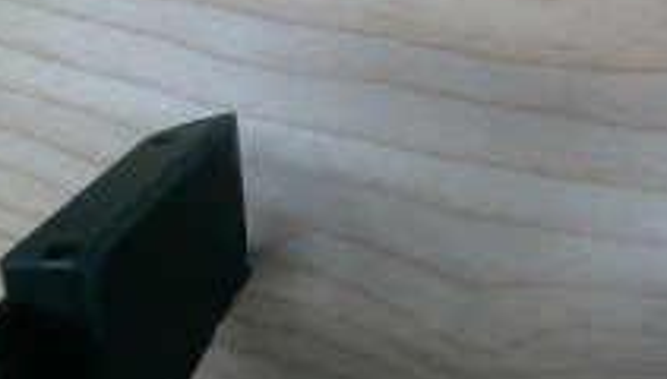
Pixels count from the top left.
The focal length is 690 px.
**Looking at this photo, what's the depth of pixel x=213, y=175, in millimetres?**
Approximately 84 mm.

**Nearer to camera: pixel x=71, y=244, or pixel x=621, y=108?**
Pixel x=71, y=244.

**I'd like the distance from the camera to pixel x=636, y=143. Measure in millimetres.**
Approximately 103 mm.

